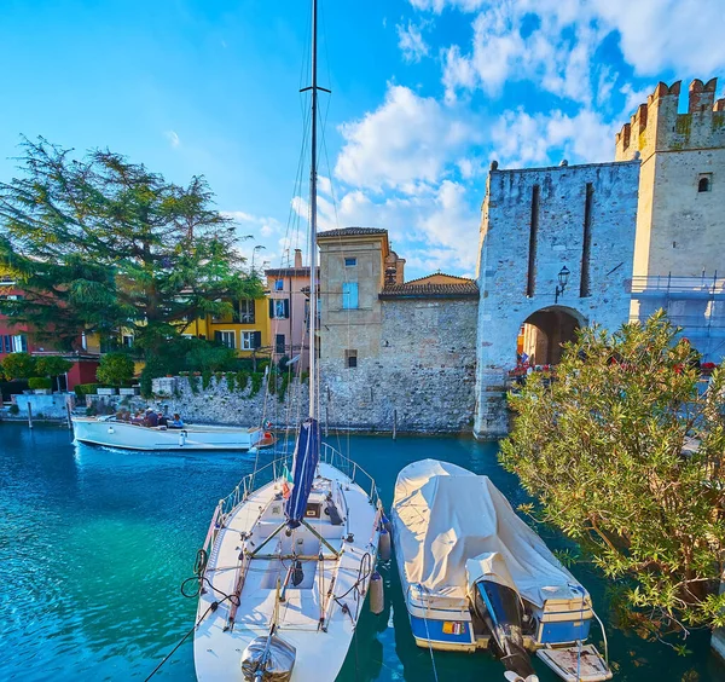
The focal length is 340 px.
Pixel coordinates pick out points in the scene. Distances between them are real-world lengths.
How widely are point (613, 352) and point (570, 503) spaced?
2.78m

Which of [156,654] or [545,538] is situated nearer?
[156,654]

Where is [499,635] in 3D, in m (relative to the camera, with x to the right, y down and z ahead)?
(1.96, 4.20, 4.80)

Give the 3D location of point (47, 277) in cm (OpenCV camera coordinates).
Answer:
(-1919, -387, 2055)

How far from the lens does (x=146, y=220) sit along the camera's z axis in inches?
877

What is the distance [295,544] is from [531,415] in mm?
5580

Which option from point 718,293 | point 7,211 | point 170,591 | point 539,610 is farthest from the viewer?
point 7,211

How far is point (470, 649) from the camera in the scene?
5.30m

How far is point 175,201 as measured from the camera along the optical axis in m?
22.4

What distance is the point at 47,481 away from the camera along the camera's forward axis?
13.4 m

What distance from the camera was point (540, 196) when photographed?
16547 mm

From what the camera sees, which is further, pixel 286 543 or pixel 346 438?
pixel 346 438

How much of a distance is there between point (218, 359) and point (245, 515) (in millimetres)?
14812

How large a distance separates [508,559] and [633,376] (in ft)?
12.1

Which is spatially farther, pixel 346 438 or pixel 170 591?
pixel 346 438

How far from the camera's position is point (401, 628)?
6285 mm

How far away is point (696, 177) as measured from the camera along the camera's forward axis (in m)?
19.7

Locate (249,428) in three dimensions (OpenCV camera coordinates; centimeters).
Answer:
(-584, 453, 1742)

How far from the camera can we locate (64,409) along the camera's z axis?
2220cm

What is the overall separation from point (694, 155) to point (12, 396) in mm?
45301

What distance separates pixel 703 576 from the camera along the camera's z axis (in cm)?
473

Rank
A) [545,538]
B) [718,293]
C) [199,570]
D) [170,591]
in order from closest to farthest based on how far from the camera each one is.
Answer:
[199,570] < [170,591] < [545,538] < [718,293]

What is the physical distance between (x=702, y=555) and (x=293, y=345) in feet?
74.3
